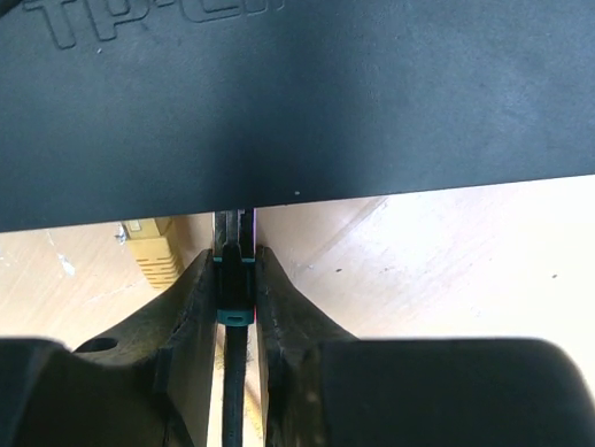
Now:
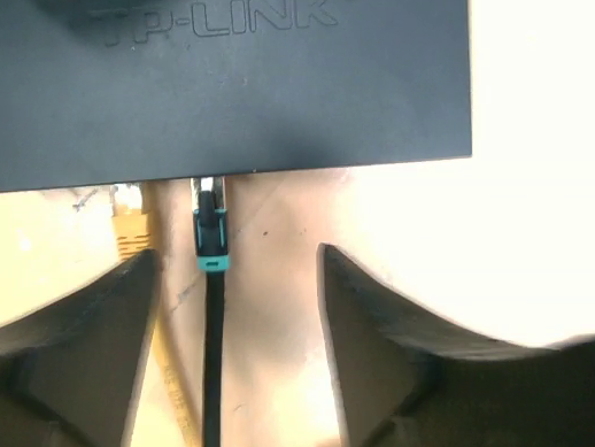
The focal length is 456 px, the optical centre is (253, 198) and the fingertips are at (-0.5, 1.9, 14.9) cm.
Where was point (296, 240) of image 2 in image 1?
[376, 277]
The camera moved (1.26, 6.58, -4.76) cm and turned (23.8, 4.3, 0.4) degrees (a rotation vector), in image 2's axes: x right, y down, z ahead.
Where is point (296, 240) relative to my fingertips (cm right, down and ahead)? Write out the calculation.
Same point in image 1: (376, 277)
Lens distortion: small
Corrected for the turn = (376, 277) rotated by (-23.8, -4.3, -0.4) degrees = (359, 496)
Parallax in y = 496 − 240 = 256 px
Pixels from centre = 496 − 198 = 298 px
Depth = (focal length × move down − pixels from centre × move ahead) ÷ parallax = (456 × 6.58 − 298 × (-4.76)) ÷ 256 = (3000.48 − (-1418.48)) ÷ 256 = 4418.96 ÷ 256 = 17.3 cm
Right of the camera = (x − centre x) × depth ÷ focal length = (296 − 253) × 17.3 ÷ 456 = 1.6 cm
Down from the camera = (y − centre y) × depth ÷ focal length = (240 − 198) × 17.3 ÷ 456 = 1.6 cm
Offset = (right, down, depth) − fingertips = (1.6, 1.6, 17.3) − (-0.5, 1.9, 14.9) = (2.1, -0.3, 2.4) cm
Would closing now pinch that exact spot? no
